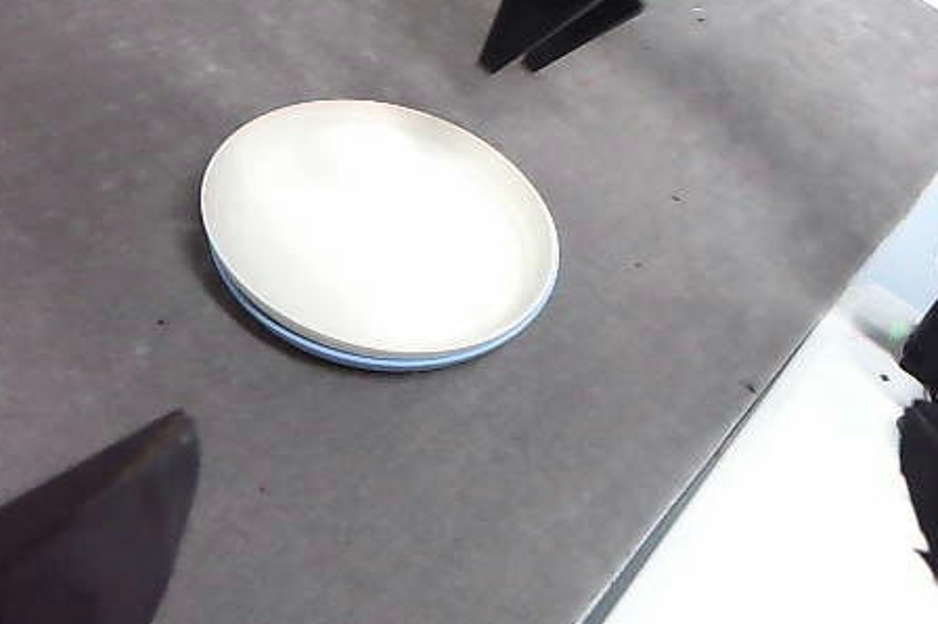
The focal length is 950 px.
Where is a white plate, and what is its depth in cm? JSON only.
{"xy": [382, 233], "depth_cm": 55.8}
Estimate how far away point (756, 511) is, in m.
0.51
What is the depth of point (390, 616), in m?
0.42
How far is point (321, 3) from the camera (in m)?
0.73
